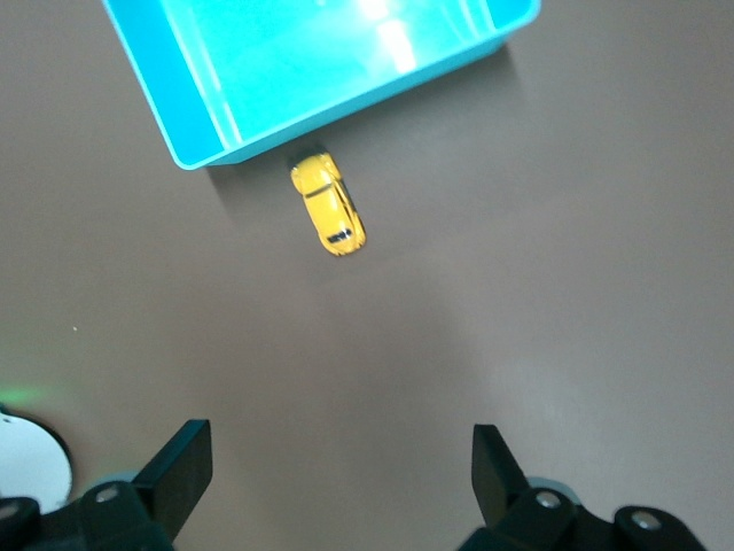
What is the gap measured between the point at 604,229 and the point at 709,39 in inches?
7.69

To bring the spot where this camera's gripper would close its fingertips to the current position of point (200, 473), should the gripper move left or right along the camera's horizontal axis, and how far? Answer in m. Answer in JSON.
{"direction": "left", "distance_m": 0.045}

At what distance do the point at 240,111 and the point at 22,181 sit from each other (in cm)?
27.0

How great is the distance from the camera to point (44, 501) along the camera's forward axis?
0.537m

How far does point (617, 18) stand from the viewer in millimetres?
422

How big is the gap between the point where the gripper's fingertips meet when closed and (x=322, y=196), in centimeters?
31.9

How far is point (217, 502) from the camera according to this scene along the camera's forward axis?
1.858 ft

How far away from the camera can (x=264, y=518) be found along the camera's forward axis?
1.854 feet

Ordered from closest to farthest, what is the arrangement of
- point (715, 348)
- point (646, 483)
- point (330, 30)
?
point (330, 30), point (715, 348), point (646, 483)

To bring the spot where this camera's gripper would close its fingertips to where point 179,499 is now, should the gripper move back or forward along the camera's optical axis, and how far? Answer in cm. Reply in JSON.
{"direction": "back", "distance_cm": 3.8}

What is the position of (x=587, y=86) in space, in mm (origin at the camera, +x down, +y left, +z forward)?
(-192, -215, 436)

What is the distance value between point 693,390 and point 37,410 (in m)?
0.787

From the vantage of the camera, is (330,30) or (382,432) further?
(382,432)

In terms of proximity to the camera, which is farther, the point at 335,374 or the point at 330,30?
the point at 335,374

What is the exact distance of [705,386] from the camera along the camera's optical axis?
48.5cm

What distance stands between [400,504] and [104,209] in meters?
0.494

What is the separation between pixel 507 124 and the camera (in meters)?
0.449

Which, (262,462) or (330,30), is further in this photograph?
(262,462)

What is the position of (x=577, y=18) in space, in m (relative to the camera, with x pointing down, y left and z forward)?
(-0.252, -0.200, 0.425)

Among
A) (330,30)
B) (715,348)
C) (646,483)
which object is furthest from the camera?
(646,483)

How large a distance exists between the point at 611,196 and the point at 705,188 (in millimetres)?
92

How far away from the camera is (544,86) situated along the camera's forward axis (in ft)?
1.442

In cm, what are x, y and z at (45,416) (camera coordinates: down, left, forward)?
(17.3, 41.6, 56.3)

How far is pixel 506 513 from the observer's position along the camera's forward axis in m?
0.104

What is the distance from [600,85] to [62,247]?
24.11 inches

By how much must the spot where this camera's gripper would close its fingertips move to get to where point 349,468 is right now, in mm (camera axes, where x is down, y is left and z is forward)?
(168, 16, 377)

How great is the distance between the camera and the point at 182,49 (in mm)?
462
